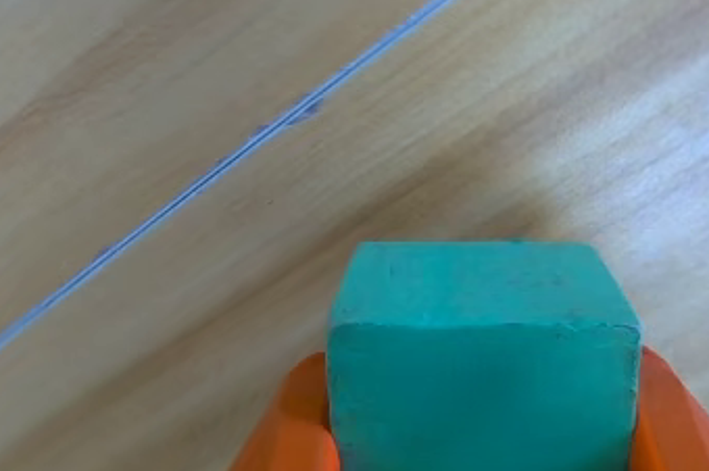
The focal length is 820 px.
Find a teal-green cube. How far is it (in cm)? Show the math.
Position in the image: (480, 357)
Edges: (330, 410), (634, 410)
Span in the image = 634 - 330 = 304 px
Actual span ≈ 4.0 cm
Depth = focal length * actual span / span in the image = 820 * 4.0 / 304 = 10.8 cm
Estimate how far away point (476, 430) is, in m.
0.11
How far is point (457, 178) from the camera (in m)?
0.16
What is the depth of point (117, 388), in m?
0.18
